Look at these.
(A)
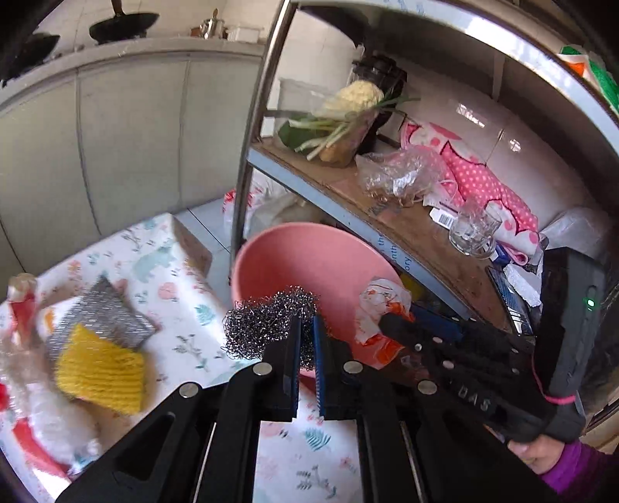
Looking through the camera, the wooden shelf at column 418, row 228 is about 38 centimeters away.
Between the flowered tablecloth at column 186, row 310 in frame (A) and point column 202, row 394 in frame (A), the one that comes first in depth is point column 202, row 394 in frame (A).
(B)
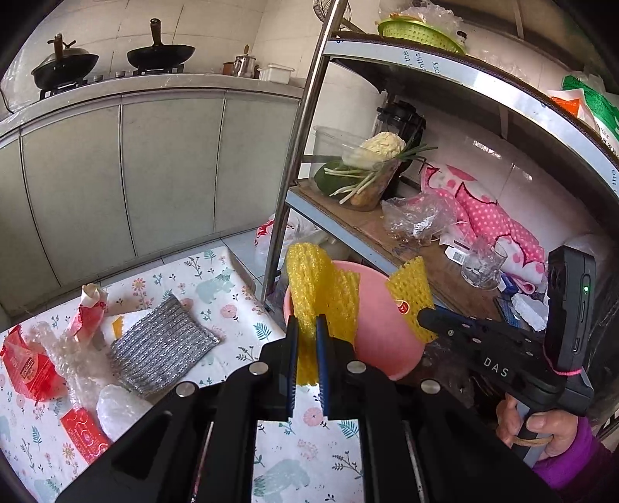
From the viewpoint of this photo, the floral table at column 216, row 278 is 33 centimeters away.
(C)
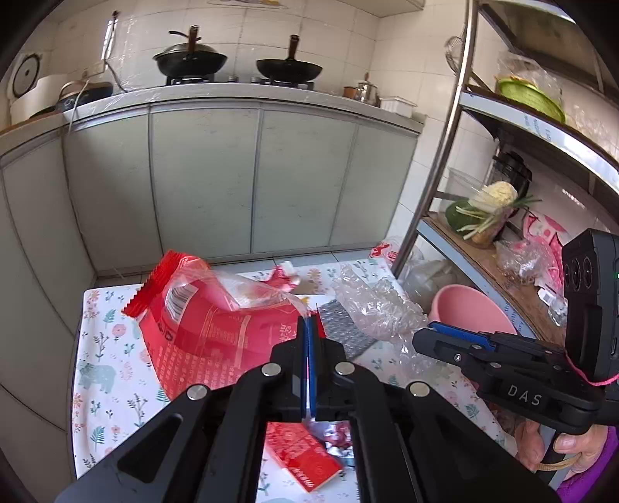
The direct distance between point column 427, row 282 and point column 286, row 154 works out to 67 centimeters.
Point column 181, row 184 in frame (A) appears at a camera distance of 89 centimeters.
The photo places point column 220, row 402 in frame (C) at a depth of 6 centimeters.
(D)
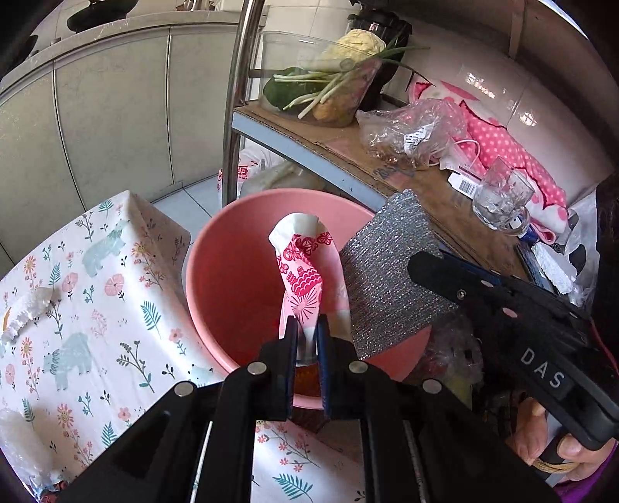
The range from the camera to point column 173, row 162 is 79 centimeters.
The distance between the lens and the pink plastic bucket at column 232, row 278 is 24 centimeters.
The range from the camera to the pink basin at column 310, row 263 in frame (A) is 39 centimeters.
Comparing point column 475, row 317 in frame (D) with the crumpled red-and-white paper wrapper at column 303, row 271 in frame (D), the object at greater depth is the crumpled red-and-white paper wrapper at column 303, row 271 in frame (D).
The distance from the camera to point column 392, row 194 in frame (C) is 116 centimeters.
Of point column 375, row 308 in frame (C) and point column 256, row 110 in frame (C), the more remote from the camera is point column 256, row 110 in frame (C).
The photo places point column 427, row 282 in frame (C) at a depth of 64 centimeters.
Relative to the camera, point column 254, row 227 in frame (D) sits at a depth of 26 centimeters.
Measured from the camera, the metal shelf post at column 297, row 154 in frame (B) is 54 centimeters away.
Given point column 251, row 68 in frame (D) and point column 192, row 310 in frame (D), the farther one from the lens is point column 251, row 68 in frame (D).
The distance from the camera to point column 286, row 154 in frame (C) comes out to 84 centimeters.
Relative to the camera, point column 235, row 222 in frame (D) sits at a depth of 23 centimeters.
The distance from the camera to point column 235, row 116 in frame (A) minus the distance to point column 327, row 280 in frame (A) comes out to 44 centimeters.
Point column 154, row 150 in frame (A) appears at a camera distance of 68 centimeters.
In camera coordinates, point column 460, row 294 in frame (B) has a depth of 38 centimeters.
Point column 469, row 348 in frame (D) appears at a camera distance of 41 centimeters.
